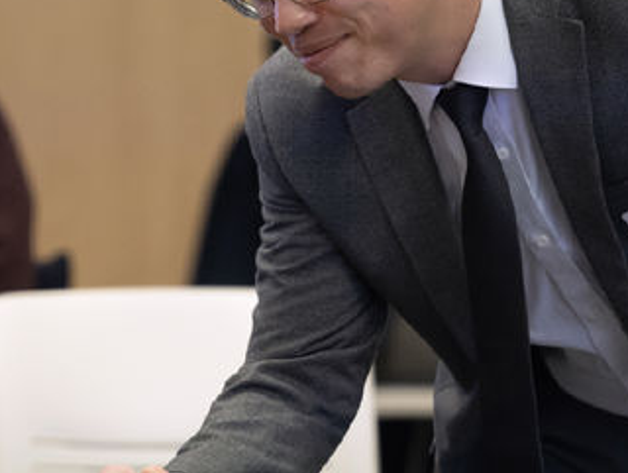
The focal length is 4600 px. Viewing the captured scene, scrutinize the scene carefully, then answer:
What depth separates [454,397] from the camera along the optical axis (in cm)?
483

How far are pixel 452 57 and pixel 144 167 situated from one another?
27.2 ft

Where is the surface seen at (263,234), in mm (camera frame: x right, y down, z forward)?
(-55, -2, 5043)

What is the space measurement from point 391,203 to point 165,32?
795 cm

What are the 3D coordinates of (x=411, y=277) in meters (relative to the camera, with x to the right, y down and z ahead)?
(0.10, 0.04, 4.70)

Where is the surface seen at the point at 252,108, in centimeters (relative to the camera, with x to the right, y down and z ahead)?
(-7, -13, 485)

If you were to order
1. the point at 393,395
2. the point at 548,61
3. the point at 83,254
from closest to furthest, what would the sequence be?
1. the point at 548,61
2. the point at 393,395
3. the point at 83,254

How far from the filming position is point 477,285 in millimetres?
4466

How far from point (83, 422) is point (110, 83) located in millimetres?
5753

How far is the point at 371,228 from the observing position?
4702 mm

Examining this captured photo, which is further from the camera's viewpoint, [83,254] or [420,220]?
[83,254]

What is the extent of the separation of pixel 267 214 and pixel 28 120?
25.4ft

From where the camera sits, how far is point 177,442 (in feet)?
22.6

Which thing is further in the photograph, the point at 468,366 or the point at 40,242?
the point at 40,242

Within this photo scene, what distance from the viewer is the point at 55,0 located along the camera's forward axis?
12.6 metres

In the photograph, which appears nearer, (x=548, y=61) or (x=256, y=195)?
(x=548, y=61)

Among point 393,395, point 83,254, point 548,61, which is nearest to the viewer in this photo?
point 548,61

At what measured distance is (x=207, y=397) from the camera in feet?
22.5

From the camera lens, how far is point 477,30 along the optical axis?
14.5 feet

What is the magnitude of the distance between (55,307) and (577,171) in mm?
2638

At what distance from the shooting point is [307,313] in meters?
4.91

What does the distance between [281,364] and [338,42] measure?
2.49ft

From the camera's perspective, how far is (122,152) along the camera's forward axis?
12658 mm
